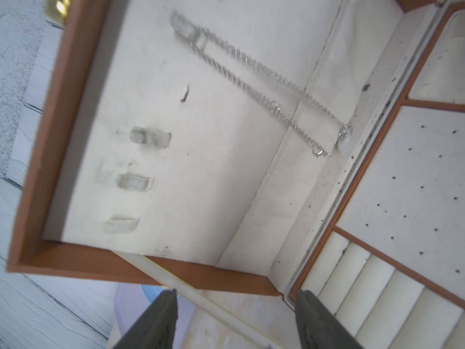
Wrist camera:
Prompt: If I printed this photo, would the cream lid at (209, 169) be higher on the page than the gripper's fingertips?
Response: Yes.

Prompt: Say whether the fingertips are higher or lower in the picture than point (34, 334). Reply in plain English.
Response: In the picture, the fingertips appear higher than point (34, 334).

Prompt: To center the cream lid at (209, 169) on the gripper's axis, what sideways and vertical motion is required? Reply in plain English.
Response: The horizontal and vertical correction to target the cream lid at (209, 169) is 0.5 inches to the left and 1.5 inches up.

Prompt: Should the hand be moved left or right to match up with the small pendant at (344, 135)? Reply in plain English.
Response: With the gripper as reference, the small pendant at (344, 135) sits to the right.

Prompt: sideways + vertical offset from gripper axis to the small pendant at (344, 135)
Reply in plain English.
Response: Aligning the claw with the small pendant at (344, 135) in the gripper frame takes 3.4 inches to the right and 2.0 inches up.

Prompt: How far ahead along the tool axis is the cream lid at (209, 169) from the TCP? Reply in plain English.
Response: Along where the gripper points, the separation between its tips and the cream lid at (209, 169) is 2.0 inches.

